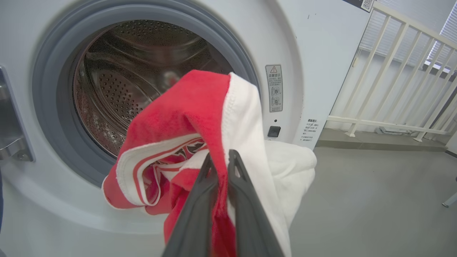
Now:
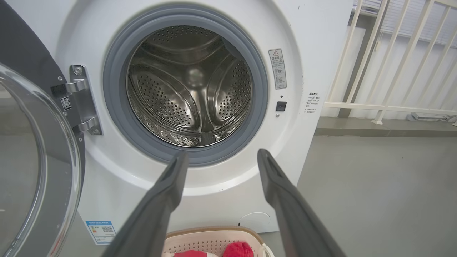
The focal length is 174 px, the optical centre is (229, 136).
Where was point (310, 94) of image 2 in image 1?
[308, 120]
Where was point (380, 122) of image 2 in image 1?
[353, 134]
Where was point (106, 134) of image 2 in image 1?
[38, 159]
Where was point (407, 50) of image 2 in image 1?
[381, 68]
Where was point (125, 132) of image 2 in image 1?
[68, 157]
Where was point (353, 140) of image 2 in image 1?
[328, 151]
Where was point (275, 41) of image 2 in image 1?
[274, 55]
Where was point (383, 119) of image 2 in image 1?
[356, 131]
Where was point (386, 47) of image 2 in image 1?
[363, 64]
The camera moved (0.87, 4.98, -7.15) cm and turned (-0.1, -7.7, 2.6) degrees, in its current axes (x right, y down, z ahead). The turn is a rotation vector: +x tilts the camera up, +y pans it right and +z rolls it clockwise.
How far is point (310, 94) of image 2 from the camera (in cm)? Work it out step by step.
In image 1: (308, 120)
Lens distortion: small
Without the rotation = (308, 120) rotated by (0.1, 7.7, -2.6) degrees = (337, 114)
Disparity in x = 337 - 310 = 27 px
Pixels from centre = 337 - 229 = 108 px
Depth = (focal length * move right - pixels from centre * move ahead) / disparity = (174 * 0.87 - 108 * (-7.15)) / 27 = (151.38 - (-772.2)) / 27 = 923.58 / 27 = 34.2 cm
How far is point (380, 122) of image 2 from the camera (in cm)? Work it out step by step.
In image 1: (353, 134)
Lens distortion: too large to triangulate
Depth by eye: about 139.2 cm
